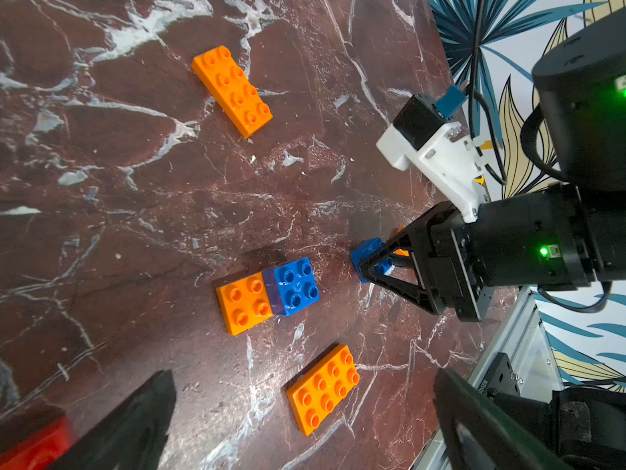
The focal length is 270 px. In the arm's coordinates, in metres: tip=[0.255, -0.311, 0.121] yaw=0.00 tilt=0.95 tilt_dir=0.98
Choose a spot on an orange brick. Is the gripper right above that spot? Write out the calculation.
Orange brick: at (222, 76)
Spot straight below the gripper: (204, 348)
Error right in the image ≈ -0.009 m, ignoring height (the point only appears right of the landing spot because of the viewpoint)
Error up in the image ≈ 0.186 m
Image right, in the arm's axes = (cos(yaw), sin(yaw)) = (cos(0.00), sin(0.00)) = (1.000, 0.000)
Image up, in the arm's axes = (-sin(yaw), cos(yaw)) = (0.000, 1.000)
Move = error right × image right + error up × image up = -0.009 × (1.000, 0.000) + 0.186 × (0.000, 1.000) = (-0.009, 0.186) m
Goal = tip + move = (0.255, -0.311) + (-0.009, 0.186) = (0.246, -0.125) m
Length of the move = √((-0.009)² + 0.186²) = 0.186 m
Lined up (within 0.02 m)? 0.186 ≥ 0.02, so no
